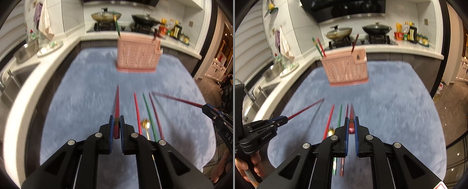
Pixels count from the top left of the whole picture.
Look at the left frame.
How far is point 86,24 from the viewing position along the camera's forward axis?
2.938ft

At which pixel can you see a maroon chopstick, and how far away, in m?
(156, 116), 0.253 m

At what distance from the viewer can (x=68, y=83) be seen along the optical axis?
31.9cm

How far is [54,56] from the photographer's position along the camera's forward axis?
345mm

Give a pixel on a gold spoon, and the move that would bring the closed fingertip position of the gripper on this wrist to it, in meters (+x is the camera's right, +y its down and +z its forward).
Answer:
[146,125], offset (0.081, 0.050, 0.095)

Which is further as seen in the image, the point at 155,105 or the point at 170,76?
the point at 170,76

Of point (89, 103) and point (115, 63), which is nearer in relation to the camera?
point (89, 103)

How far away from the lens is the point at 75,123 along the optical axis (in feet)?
0.751

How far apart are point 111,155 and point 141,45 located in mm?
353

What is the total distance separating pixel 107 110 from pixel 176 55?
35.36 inches

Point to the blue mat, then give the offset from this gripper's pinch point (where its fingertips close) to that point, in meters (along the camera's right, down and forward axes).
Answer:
(87, 94), offset (-0.098, -0.034, 0.161)

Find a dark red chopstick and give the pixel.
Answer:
(116,104)

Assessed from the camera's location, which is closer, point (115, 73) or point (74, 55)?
point (115, 73)

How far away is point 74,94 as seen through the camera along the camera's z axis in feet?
0.947

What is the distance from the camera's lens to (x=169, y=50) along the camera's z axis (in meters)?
0.677

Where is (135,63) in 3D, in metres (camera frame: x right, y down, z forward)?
(0.076, -0.126, 0.341)

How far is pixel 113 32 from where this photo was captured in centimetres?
60.8

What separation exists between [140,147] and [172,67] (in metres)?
0.521

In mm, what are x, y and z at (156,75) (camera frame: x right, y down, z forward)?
(178, -88, 373)

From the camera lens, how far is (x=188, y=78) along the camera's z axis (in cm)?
38.9

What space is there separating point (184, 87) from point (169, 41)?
570 mm
